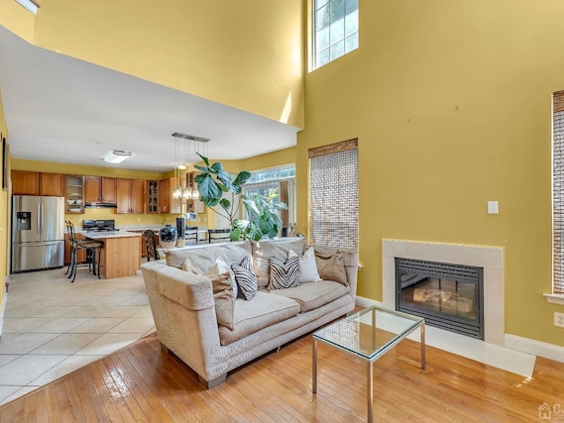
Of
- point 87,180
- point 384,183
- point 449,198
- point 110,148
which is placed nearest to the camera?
point 449,198

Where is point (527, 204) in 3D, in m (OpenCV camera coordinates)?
(2.21, -0.06, 2.56)

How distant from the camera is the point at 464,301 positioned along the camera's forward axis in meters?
2.98

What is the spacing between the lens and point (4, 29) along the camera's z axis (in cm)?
200

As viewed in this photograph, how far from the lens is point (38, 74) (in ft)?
8.57

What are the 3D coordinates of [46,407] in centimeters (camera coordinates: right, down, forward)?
(-156, 129, 184)

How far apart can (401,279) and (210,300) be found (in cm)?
242

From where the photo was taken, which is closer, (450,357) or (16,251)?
(450,357)

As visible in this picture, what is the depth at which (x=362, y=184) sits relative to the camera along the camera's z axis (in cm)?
377

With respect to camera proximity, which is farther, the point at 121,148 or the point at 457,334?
the point at 121,148

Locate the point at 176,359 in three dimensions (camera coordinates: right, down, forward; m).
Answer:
(-0.93, 1.30, 2.47)

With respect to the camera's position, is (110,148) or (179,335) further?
(110,148)

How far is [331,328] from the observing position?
2.20 metres

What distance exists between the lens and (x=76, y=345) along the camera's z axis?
2.70 m

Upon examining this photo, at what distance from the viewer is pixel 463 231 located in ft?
9.64

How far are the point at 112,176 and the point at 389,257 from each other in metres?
7.34

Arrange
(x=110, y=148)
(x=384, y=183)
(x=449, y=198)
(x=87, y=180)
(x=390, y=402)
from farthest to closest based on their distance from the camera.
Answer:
1. (x=87, y=180)
2. (x=110, y=148)
3. (x=384, y=183)
4. (x=449, y=198)
5. (x=390, y=402)

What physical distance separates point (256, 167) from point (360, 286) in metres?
3.69

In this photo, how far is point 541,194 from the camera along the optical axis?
2499mm

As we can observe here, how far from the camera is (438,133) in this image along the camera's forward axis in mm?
3103

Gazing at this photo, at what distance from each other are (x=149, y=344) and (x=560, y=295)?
12.2 ft

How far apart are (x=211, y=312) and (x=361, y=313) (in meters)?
1.33

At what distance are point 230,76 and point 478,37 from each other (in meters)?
2.67
